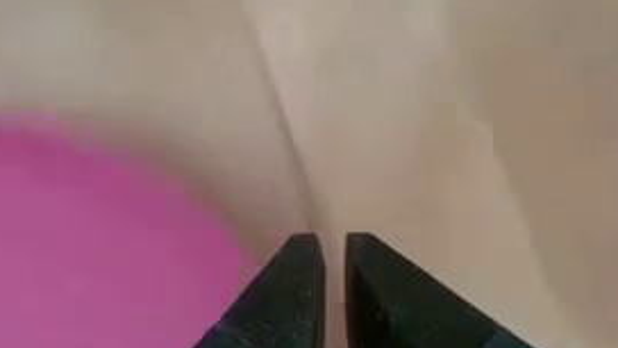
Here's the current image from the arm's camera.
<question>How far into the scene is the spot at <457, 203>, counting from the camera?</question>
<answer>0.186 m</answer>
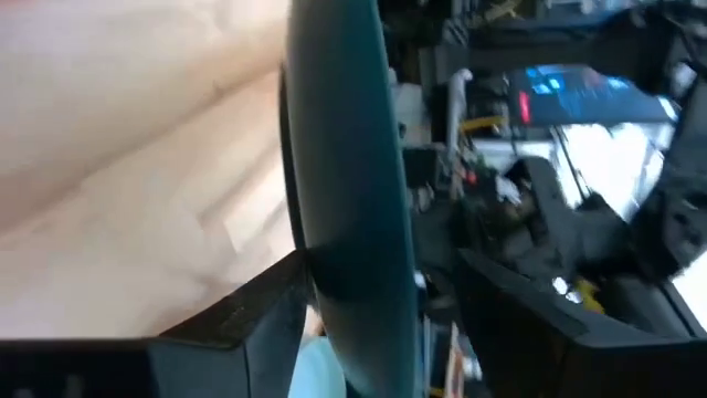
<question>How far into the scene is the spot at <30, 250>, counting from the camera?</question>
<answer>0.179 m</answer>
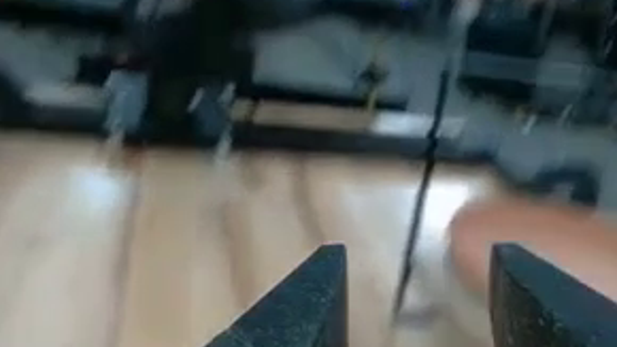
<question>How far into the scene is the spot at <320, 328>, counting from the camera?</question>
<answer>0.076 m</answer>
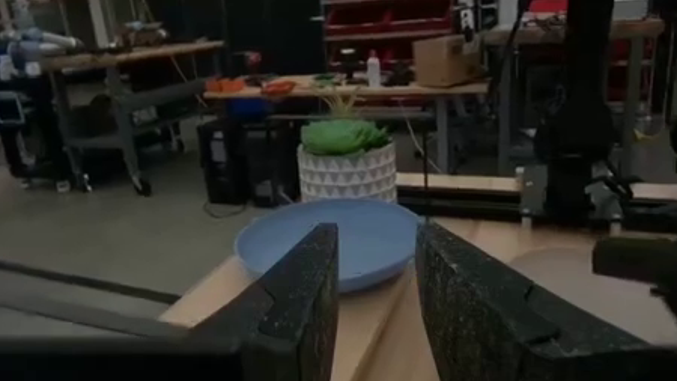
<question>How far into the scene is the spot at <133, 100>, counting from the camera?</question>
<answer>3.435 m</answer>
